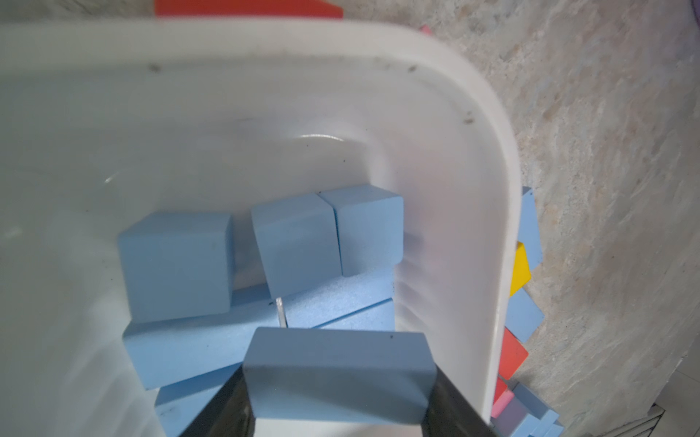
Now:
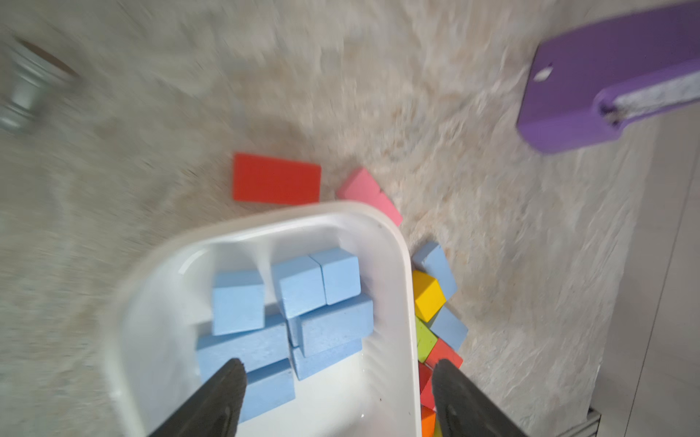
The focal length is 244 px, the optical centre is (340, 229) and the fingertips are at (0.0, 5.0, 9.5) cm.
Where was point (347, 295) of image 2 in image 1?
[378, 263]
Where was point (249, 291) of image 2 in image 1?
[202, 244]
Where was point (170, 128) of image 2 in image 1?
out of view
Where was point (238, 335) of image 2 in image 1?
[176, 323]
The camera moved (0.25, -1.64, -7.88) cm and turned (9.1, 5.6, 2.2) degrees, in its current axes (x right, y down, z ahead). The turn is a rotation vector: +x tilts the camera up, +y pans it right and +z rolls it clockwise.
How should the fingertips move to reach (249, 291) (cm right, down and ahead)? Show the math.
Match in image 1: (202, 244)
Lens distortion: small
Corrected for the turn = (202, 244) rotated by (-9.1, -5.6, -2.2) degrees = (166, 292)
Disparity in x = 166 - 249 = -83 px
Pixels from centre = 166 - 340 = -174 px
Depth = (focal length * move right - pixels from centre * move ahead) / disparity = (244 * 0.25 - (-174) * (-7.88)) / (-83) = (61 - 1371.12) / (-83) = -1310.12 / (-83) = 15.8 cm
Right of the camera: about -5.9 cm
Down from the camera: about 3.7 cm
Offset = (right, down, depth) - fingertips = (-5.9, 3.7, 15.8) - (0.0, 5.0, 9.5) = (-5.9, -1.3, 6.3) cm
Between the fingers? no
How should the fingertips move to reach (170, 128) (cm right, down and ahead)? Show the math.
Match in image 1: out of view, so can't triangulate
Depth by eye: about 14.6 cm
Right of the camera: about -10.2 cm
Down from the camera: about -5.7 cm
Offset = (right, down, depth) - fingertips = (-10.2, -5.7, 14.6) - (0.0, 5.0, 9.5) = (-10.2, -10.7, 5.1) cm
Between the fingers? no
